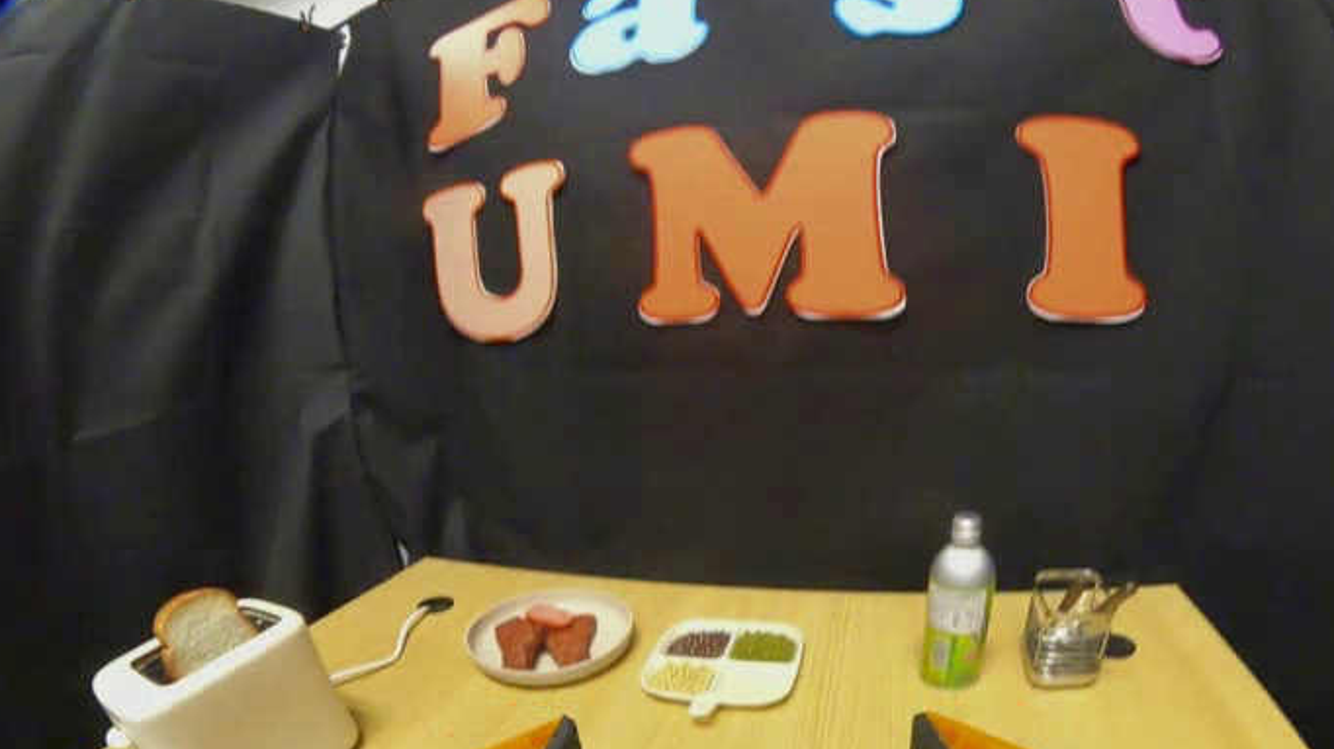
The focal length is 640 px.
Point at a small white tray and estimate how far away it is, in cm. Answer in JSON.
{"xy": [748, 681], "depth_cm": 60.1}
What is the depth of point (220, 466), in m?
0.882
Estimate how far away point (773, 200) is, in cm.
78.9
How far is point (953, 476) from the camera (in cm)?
82.2
